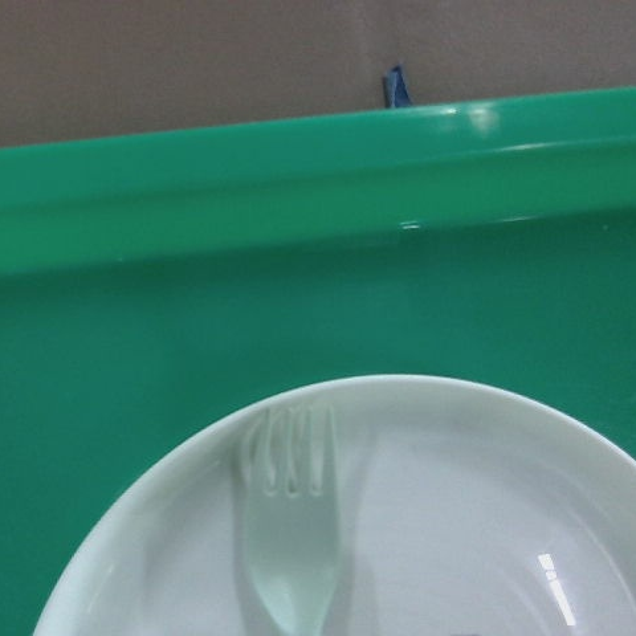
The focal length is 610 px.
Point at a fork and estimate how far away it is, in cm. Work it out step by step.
Location: (292, 530)
Edge pixels: (236, 521), (338, 518)
Apparent size = √((338 - 236)² + (521 - 518)²) = 102 px
Real size ≈ 2.7 cm
Distance from the camera = focal length × real size / apparent size = 610 × 2.7 / 102 = 16.1 cm
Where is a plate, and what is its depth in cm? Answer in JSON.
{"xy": [467, 504], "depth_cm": 16.5}
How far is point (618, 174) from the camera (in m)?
0.164
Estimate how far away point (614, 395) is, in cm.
17.7
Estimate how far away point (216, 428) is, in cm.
15.2
